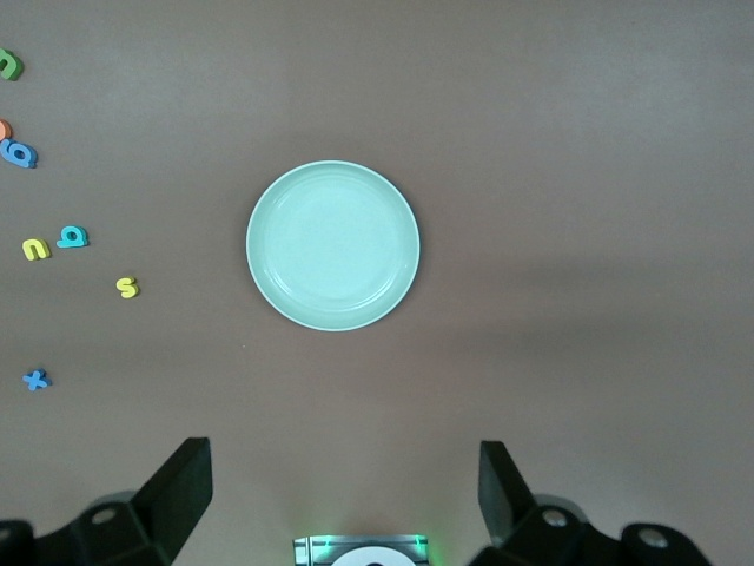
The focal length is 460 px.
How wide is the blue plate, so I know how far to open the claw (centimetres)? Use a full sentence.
Side to side, the width of the blue plate is about 19.8 cm.
